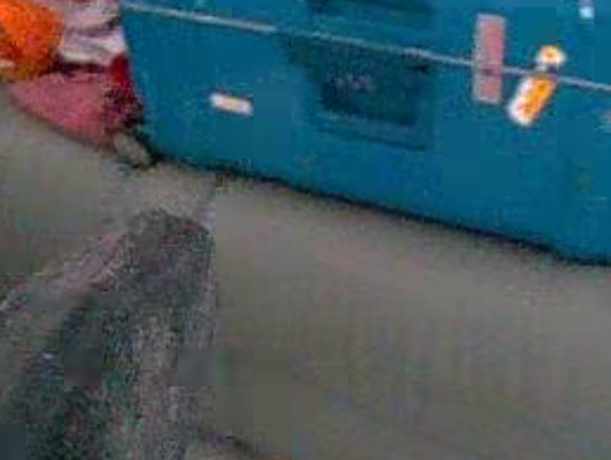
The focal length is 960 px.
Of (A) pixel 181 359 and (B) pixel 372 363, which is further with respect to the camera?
(B) pixel 372 363

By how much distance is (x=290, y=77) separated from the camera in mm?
911

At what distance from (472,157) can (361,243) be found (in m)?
0.141

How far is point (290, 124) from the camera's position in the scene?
934 mm

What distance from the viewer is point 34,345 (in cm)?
7.6

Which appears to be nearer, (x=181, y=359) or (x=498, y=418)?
(x=181, y=359)

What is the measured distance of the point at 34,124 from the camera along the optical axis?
45.65 inches

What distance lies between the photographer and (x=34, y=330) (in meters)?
0.078

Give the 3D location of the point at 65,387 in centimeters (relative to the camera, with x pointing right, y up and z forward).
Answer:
(-1.7, -1.1, 7.2)

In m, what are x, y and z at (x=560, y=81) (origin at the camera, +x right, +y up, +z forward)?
(0.207, 0.120, 0.758)

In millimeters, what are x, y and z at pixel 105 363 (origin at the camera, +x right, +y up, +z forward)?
(-15, -10, 75)

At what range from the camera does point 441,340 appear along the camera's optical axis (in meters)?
0.865

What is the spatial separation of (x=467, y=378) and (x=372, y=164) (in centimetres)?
21.4

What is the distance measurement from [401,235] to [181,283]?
0.810 meters

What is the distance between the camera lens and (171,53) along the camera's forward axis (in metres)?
0.985

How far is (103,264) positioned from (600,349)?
29.45 inches

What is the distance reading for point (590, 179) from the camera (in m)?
0.776

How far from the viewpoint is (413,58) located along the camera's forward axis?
32.57 inches

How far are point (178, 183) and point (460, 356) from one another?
36.0cm
